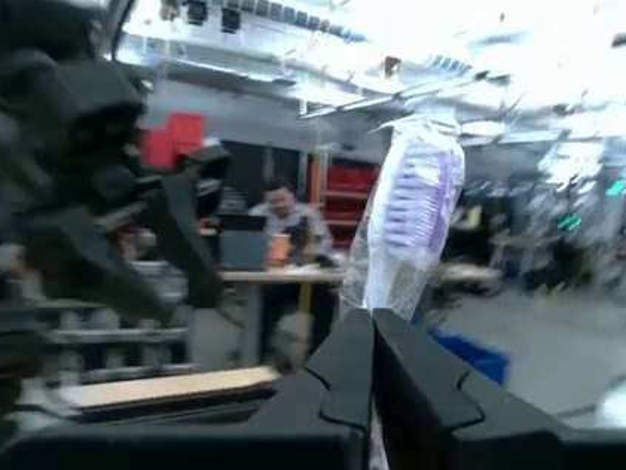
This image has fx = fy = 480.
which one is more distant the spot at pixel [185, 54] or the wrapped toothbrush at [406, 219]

the spot at pixel [185, 54]

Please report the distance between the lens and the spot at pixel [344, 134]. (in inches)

about 194.1 in

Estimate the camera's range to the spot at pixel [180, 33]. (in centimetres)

about 395.8 cm

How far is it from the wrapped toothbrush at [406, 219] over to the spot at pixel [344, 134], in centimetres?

about 491.6 cm

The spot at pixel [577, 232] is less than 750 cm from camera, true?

yes

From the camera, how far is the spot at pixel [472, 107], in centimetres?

about 496.5 cm

